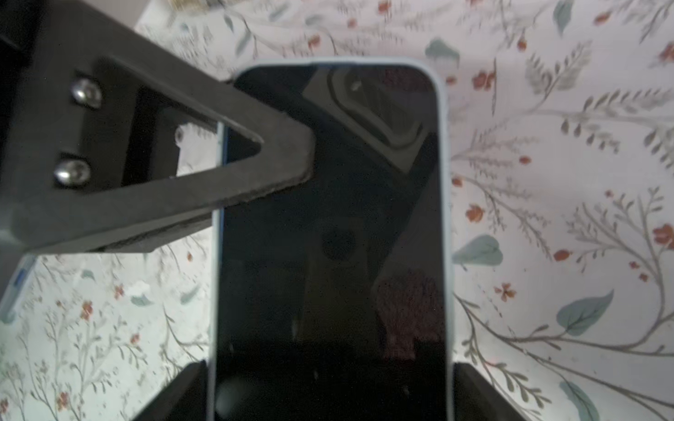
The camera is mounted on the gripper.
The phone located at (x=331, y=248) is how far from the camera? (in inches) 3.8 in from the camera.
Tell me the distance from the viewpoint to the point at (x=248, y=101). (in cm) Its depth is about 9.4 cm.
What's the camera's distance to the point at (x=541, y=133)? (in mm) Maybe 211 mm.
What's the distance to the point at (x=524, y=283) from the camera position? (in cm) 18.9 cm or so.
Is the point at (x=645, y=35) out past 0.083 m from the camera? yes
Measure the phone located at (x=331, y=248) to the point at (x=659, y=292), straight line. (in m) 0.188 m
